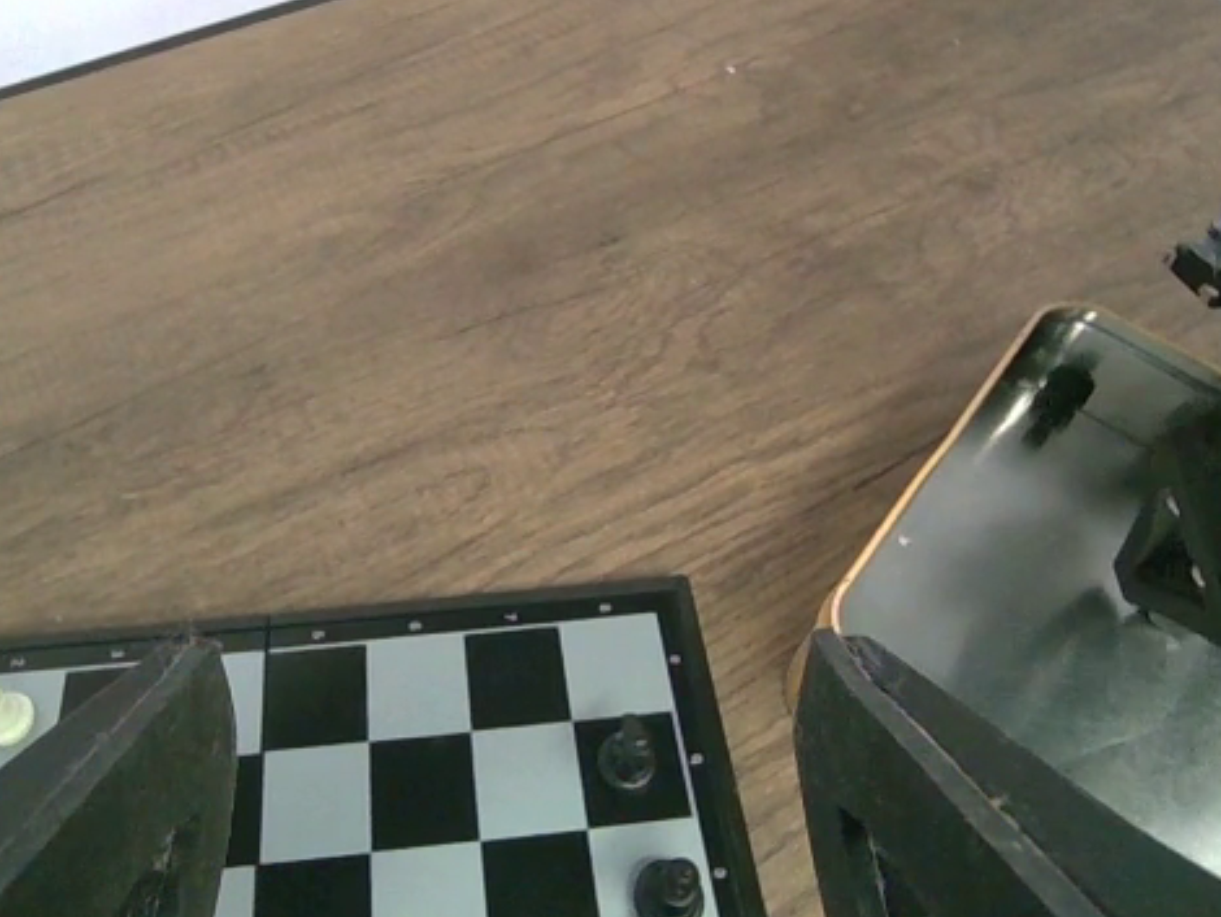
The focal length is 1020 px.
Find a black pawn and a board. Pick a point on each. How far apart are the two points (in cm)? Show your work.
Black pawn: at (671, 887), depth: about 28.2 cm
Board: at (424, 801), depth: about 30.0 cm
Offset in the image plane: about 7.2 cm
Depth offset = 30.0 - 28.2 = 1.8 cm
Straight-line distance = sqrt(offset in the image plane^2 + depth offset^2) = sqrt(7.2^2 + 1.8^2) = 7.4 cm
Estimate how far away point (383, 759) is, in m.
0.308
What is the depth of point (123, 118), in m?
0.526
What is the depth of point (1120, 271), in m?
0.461
